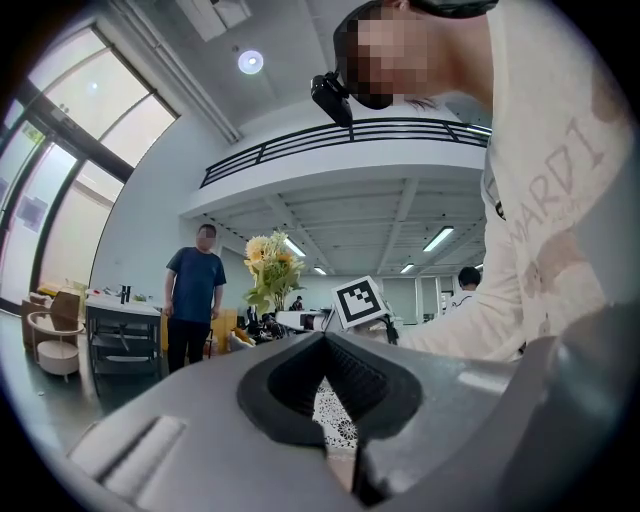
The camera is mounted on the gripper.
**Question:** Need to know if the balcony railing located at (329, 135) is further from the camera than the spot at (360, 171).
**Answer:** Yes.

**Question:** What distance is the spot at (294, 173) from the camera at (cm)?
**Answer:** 147 centimetres.

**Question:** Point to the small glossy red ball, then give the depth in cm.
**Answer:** No small glossy red ball visible.

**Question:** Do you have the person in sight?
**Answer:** Yes.

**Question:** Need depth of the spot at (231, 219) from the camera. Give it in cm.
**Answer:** 262 centimetres.

